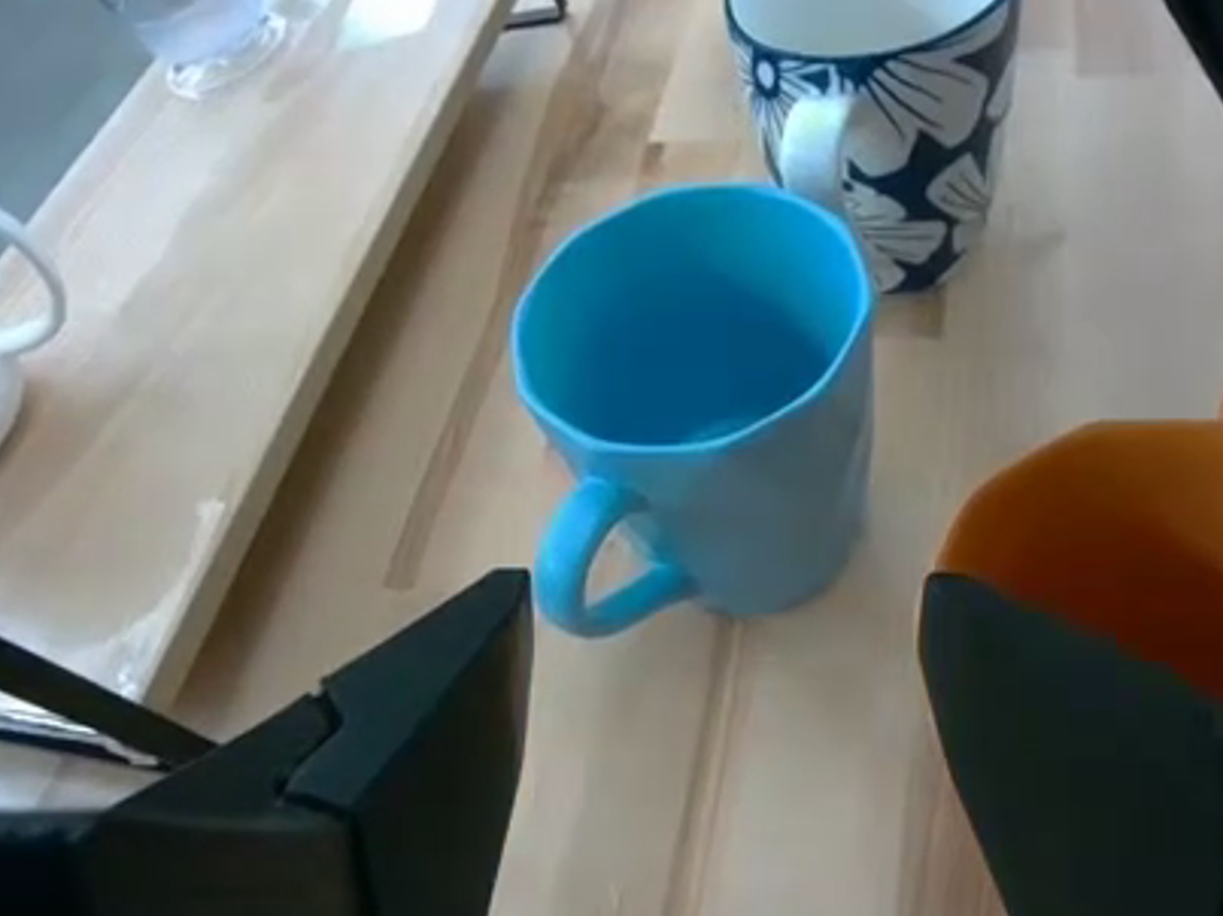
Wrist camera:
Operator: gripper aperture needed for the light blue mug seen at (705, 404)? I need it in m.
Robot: ~0.078 metres
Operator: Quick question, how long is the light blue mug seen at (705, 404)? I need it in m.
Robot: ~0.117 metres
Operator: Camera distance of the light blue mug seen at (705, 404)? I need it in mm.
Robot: ~313 millimetres
